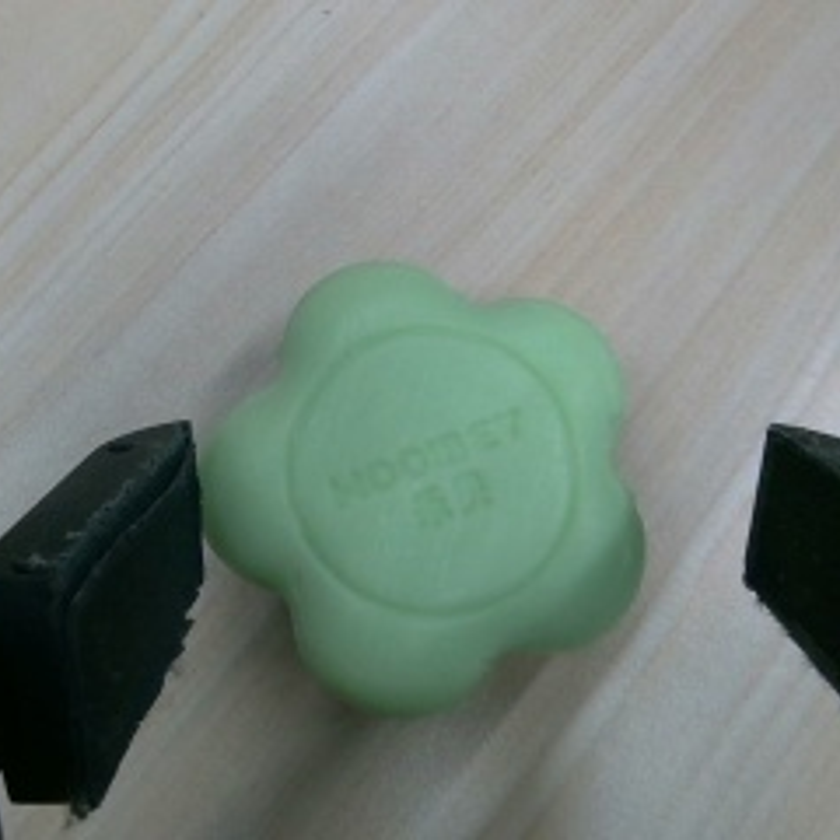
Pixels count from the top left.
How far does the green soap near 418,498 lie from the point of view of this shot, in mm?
98 mm

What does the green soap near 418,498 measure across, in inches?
2.3 in

